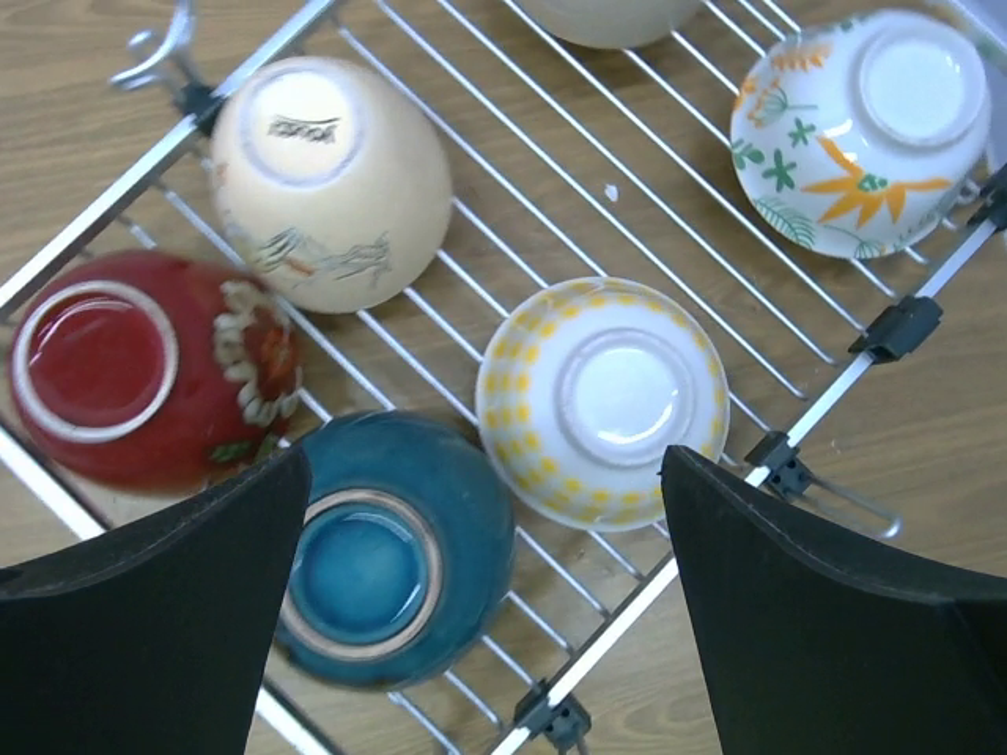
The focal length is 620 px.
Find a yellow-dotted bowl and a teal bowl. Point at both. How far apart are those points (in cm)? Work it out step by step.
Yellow-dotted bowl: at (600, 376), depth ≈ 24.5 cm
Teal bowl: at (403, 562), depth ≈ 22.2 cm
Offset in the image plane ≈ 10.0 cm
Depth offset = 24.5 - 22.2 = 2.3 cm
Distance = √(offset in the image plane² + depth offset²) = √(10.0² + 2.3²) = 10.3 cm
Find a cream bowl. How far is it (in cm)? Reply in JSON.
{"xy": [331, 165], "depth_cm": 23.9}
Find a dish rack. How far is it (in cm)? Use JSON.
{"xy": [586, 156], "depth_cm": 35.1}
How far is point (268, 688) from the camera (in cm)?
23.6
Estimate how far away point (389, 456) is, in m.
0.24
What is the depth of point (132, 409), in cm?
22.6
